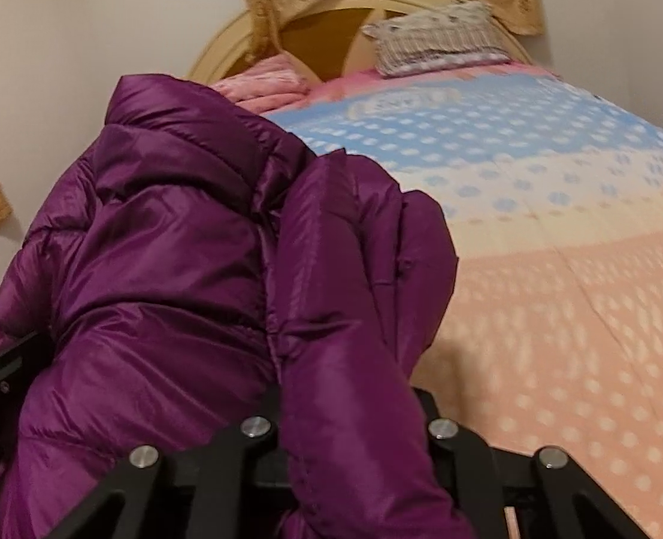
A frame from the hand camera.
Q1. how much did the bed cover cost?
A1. can't tell from the photo

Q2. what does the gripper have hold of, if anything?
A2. it's holding a purple puffer jacket.

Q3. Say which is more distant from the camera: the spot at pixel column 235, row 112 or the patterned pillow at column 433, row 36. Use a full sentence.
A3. Given the spot at pixel column 235, row 112 and the patterned pillow at column 433, row 36, the farther one from the lens is the patterned pillow at column 433, row 36.

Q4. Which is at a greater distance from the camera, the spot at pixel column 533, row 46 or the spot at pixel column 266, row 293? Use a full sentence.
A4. For the spot at pixel column 533, row 46 versus the spot at pixel column 266, row 293, the deeper object is the spot at pixel column 533, row 46.

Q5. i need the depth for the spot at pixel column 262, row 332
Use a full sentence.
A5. The camera sees the spot at pixel column 262, row 332 at a depth of 4.6 inches.

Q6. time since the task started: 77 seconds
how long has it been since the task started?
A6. it's been 77 seconds.

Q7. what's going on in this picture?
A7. a black gripper is holding a shiny purple puffer jacket in front of a bed with a blue, cream and peach dotted cover.

